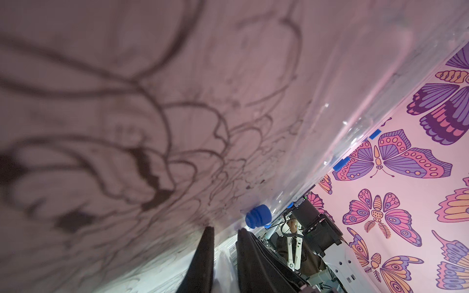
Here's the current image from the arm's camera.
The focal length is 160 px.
Input: Moving forward 0.06 m along where it's aimed, does the hand stay short of the loose stopper? (Y/N)
Output: N
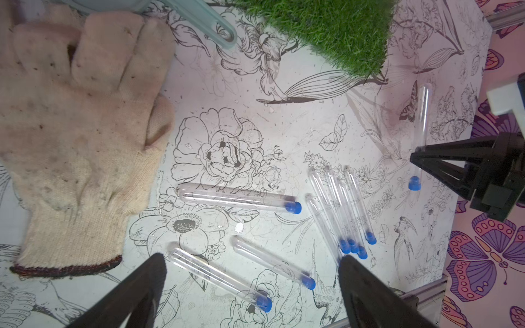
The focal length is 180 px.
Input: Moving forward 0.05 m along where it's aimed, does the hand stay short of the soiled glove? (Y/N)
Output: Y
